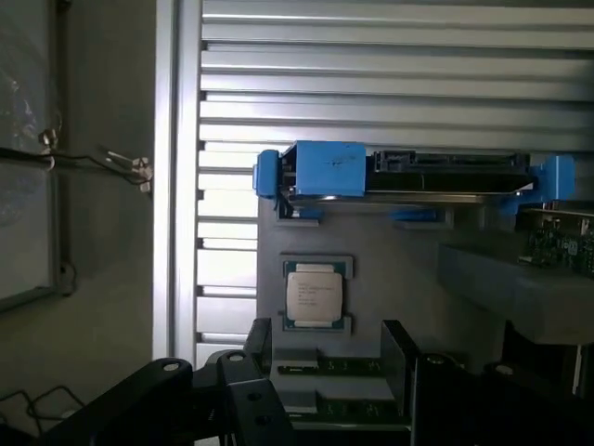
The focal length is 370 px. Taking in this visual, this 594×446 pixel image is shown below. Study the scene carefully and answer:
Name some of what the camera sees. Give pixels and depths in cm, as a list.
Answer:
- cpu (313,295): 27.9 cm
- silver hard drive (408,177): 14.0 cm

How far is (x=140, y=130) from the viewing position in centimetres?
109.1

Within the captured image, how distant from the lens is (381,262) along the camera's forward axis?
0.951ft

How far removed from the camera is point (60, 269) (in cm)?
108.9

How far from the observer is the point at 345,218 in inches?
11.37

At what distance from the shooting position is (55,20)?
3.422 feet

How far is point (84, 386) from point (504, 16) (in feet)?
4.559

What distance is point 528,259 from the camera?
10.12 inches

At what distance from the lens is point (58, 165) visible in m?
0.477

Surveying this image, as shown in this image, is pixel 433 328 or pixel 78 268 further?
pixel 78 268

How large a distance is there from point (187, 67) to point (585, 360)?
0.343 metres

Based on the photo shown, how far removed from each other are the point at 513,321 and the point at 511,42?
234 mm

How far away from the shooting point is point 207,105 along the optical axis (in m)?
0.296

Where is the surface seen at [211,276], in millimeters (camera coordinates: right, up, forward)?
(-70, -41, 303)

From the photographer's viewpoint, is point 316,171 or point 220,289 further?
point 220,289

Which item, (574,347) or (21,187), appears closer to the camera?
(574,347)

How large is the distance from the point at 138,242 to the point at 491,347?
3.447 feet

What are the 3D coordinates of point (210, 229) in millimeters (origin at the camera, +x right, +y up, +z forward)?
(-71, -2, 302)
